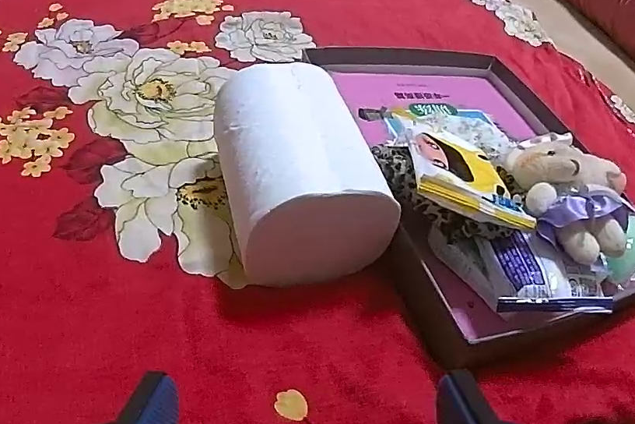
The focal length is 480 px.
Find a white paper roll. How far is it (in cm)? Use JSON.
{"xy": [313, 210], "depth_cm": 24.4}
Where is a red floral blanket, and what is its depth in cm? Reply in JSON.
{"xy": [24, 242], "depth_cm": 27.9}
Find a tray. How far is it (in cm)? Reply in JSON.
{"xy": [461, 330], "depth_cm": 23.9}
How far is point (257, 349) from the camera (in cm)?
25.7
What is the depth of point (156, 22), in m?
0.49
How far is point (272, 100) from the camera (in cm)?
27.8
